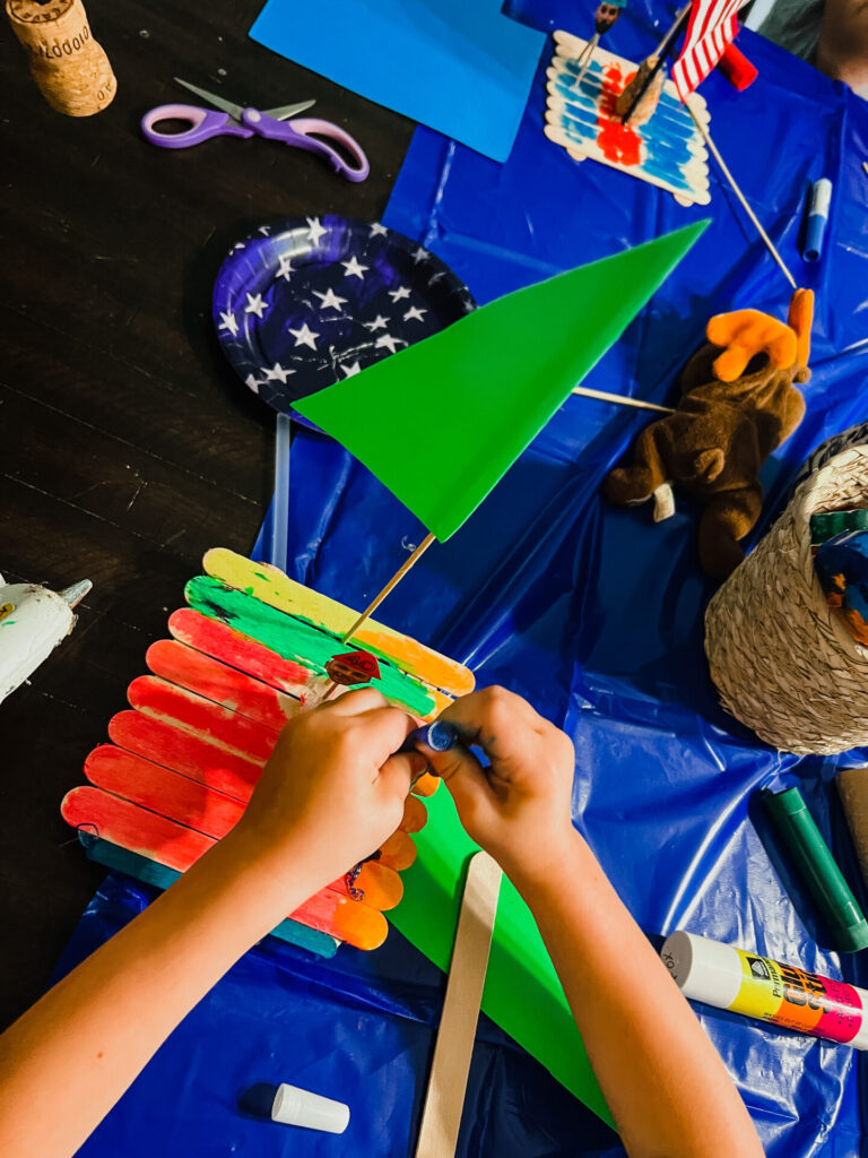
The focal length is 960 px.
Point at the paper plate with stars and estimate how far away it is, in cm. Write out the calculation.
Pixel: (327, 302)
Edges: (215, 326), (453, 275)
Span in the image = √((453 − 215)² + (326 − 275)²) = 243 px
Real span ≈ 14.9 cm
Distance = focal length × real span ÷ span in the image = 960 × 14.9 ÷ 243 = 58.9 cm
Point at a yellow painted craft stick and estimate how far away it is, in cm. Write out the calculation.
Pixel: (337, 619)
Edges: (205, 556), (471, 685)
Span in the image = √((471 − 205)² + (685 − 556)²) = 296 px
Real span ≈ 15.8 cm
Distance = focal length × real span ÷ span in the image = 960 × 15.8 ÷ 296 = 51.2 cm
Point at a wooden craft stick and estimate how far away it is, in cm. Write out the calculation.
Pixel: (194, 846)
Edges: (64, 797), (384, 935)
Span in the image = √((384 − 64)² + (935 − 797)²) = 348 px
Real span ≈ 15.6 cm
Distance = focal length × real span ÷ span in the image = 960 × 15.6 ÷ 348 = 43.0 cm
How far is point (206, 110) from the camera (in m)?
0.625
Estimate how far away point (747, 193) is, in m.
0.808
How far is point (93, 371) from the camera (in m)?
0.528
